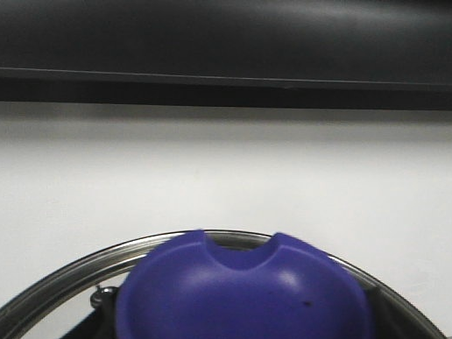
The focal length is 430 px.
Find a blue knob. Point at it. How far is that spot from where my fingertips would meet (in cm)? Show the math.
Where the fingertips would meet: at (248, 315), depth: about 11.6 cm
Blue knob: at (260, 333), depth: about 10.7 cm
Forward = object depth - fingertip depth = 10.7 - 11.6 = -0.9 cm
Right of the fingertips: about 0.3 cm
Down from the fingertips: about 0.2 cm
Total distance = sqrt(forward^2 + right^2 + down^2) = sqrt((-0.9)^2 + 0.3^2 + 0.2^2) = 1.0 cm
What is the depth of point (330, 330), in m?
0.108
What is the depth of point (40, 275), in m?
0.407
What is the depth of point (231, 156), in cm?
40.6
